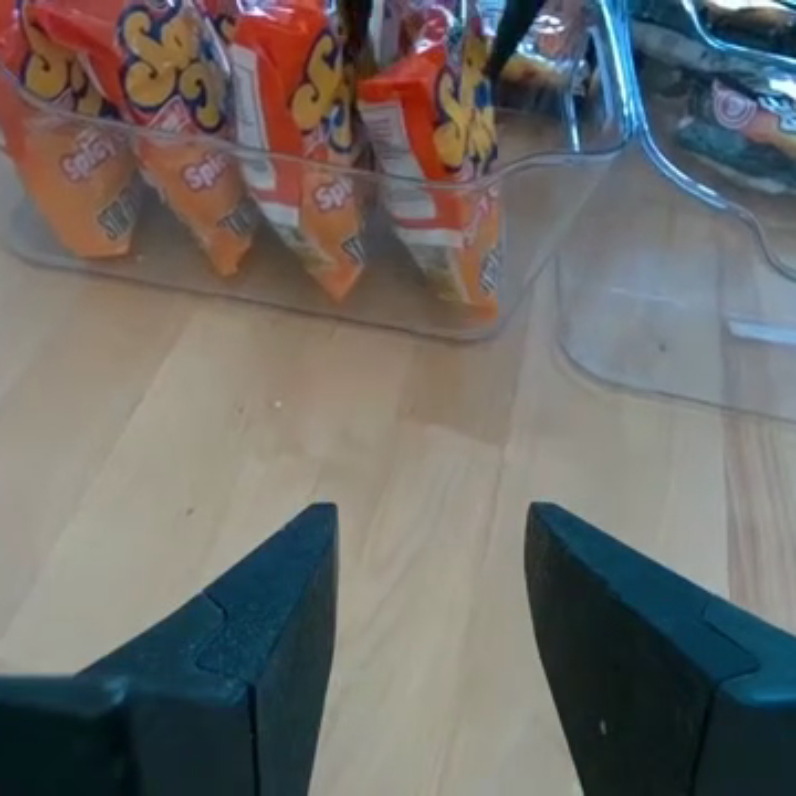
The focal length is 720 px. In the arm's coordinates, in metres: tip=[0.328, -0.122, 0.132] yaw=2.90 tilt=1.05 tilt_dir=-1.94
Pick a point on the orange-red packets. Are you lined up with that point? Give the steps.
Orange-red packets: pixel (246, 133)
Spot straight below the gripper: (295, 751)
Error right in the image ≈ -0.042 m
Error up in the image ≈ 0.177 m
Image right, in the arm's axes = (cos(yaw), sin(yaw)) = (cos(2.90), sin(2.90)) = (-0.971, 0.239)
Image up, in the arm's axes = (-sin(yaw), cos(yaw)) = (-0.239, -0.971)
Move = error right * image right + error up * image up = -0.042 * (-0.971, 0.239) + 0.177 * (-0.239, -0.971) = (-0.002, -0.182) m
New position = tip + move = (0.328, -0.122) + (-0.002, -0.182) = (0.326, -0.304) m
Length of the move = sqrt((-0.002)^2 + (-0.182)^2) = 0.182 m
Lined up (within 0.02 m)? 0.182 >= 0.02, so no
